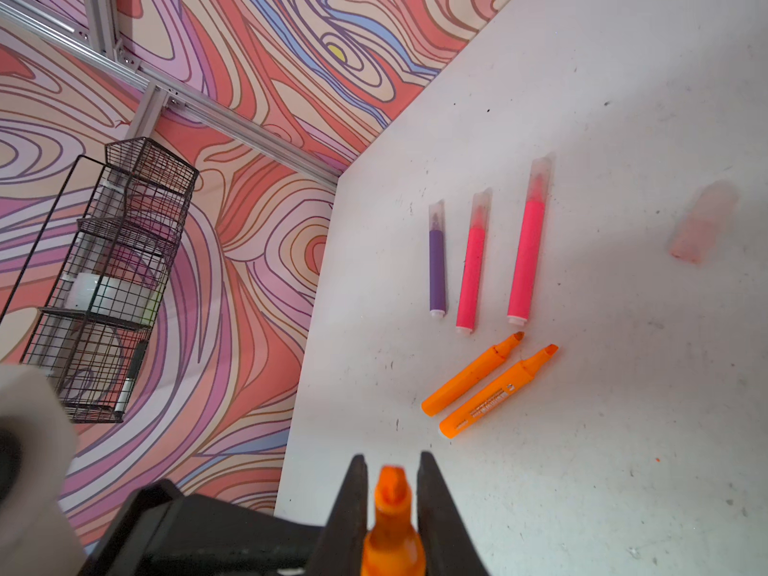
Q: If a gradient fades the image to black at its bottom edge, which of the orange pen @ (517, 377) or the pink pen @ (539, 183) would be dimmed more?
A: The orange pen
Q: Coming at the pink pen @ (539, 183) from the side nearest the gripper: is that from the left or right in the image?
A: Left
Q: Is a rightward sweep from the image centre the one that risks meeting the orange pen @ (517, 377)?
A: Yes
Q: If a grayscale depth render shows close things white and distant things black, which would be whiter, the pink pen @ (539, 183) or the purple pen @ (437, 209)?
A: The pink pen
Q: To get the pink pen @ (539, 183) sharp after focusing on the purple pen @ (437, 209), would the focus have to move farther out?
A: No
